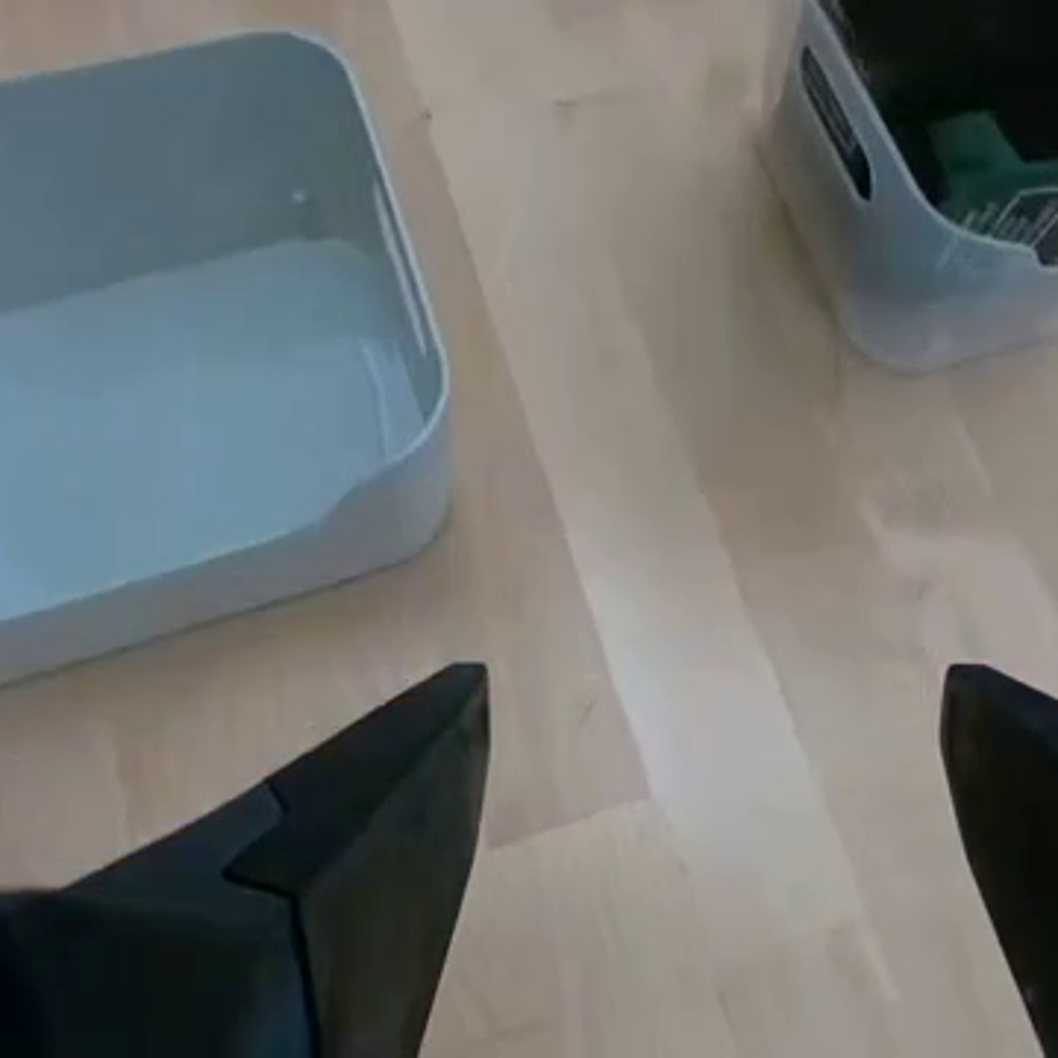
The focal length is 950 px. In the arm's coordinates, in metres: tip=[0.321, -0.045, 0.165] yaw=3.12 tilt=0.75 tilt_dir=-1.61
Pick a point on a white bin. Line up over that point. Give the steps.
White bin: pixel (69, 377)
Spot straight below the gripper: (653, 828)
Error right in the image ≈ -0.188 m
Error up in the image ≈ 0.136 m
Image right, in the arm's axes = (cos(yaw), sin(yaw)) = (cos(3.12), sin(3.12)) = (-1.000, 0.022)
Image up, in the arm's axes = (-sin(yaw), cos(yaw)) = (-0.022, -1.000)
Move = error right × image right + error up × image up = -0.188 × (-1.000, 0.022) + 0.136 × (-0.022, -1.000) = (0.185, -0.140) m
New position = tip + move = (0.321, -0.045) + (0.185, -0.140) = (0.506, -0.185) m
Distance to move = √(0.185² + (-0.140)²) = 0.232 m
Lined up before the move (within 0.02 m)? 0.232 ≥ 0.02, so no
